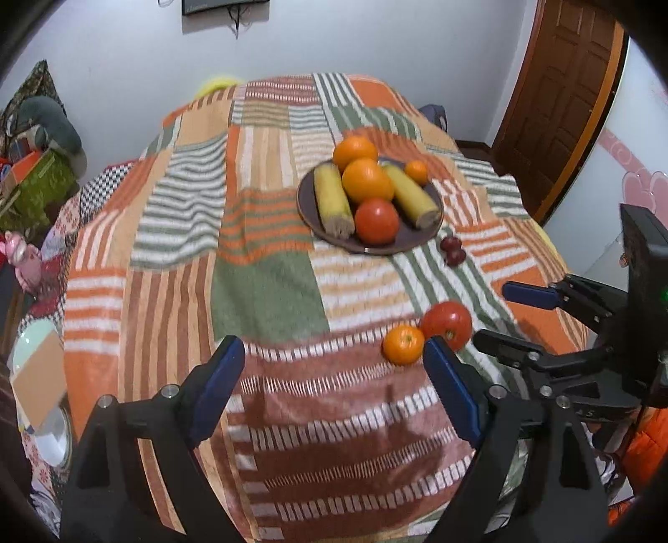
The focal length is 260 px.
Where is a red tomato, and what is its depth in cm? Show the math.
Pixel: (376, 217)
Edges: (377, 198), (377, 245)
Size in the image = 245 - 198 = 47 px
True size ≈ 5.1 cm
Distance = focal length · true size / size in the image = 260 · 5.1 / 47 = 28.2 cm
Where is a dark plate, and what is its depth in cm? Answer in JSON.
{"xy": [409, 236], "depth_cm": 29.7}
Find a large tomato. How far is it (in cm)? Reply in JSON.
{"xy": [449, 319], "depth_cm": 19.3}
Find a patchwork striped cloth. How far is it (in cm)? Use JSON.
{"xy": [328, 442], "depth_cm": 15.2}
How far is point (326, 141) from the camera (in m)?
0.426
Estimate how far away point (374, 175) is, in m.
0.279
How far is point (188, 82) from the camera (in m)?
0.844
